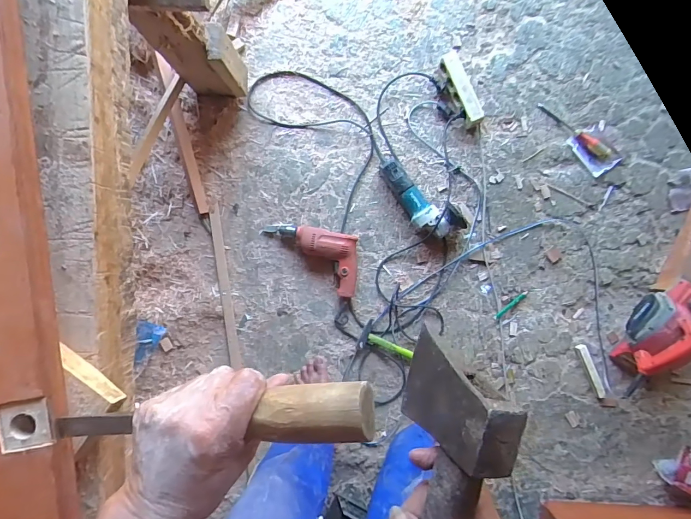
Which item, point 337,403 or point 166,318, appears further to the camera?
point 166,318

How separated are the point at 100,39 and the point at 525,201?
0.989m

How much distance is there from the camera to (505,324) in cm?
106.1

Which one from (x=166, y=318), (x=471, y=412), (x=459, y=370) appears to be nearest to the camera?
(x=471, y=412)

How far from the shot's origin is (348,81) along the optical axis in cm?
108.6

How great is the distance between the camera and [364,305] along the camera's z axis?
42.17 inches

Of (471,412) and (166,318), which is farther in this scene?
(166,318)

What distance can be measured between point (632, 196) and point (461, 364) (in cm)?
105.9

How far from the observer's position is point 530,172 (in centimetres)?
106.6

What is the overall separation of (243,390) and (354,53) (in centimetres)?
105.4

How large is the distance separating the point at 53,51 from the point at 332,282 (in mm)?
778

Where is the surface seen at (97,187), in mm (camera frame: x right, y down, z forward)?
(-254, -74, 400)

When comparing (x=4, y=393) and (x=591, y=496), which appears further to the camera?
(x=591, y=496)

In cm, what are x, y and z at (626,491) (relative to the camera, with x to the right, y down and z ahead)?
(75.7, 62.4, 105.0)

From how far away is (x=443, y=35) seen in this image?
1.080m

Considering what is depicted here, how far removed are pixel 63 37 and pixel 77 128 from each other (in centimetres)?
9.1

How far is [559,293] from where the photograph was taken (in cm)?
106.0

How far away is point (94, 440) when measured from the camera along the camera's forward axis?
39.0 cm

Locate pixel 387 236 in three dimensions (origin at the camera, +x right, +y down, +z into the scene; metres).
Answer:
(0.115, -0.064, 1.077)

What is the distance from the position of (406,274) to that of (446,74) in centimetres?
55.3

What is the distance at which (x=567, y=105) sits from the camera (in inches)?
41.91

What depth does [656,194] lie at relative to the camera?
3.398ft

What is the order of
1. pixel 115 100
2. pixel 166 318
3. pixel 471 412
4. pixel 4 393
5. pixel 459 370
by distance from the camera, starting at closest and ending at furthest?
1. pixel 471 412
2. pixel 459 370
3. pixel 4 393
4. pixel 115 100
5. pixel 166 318
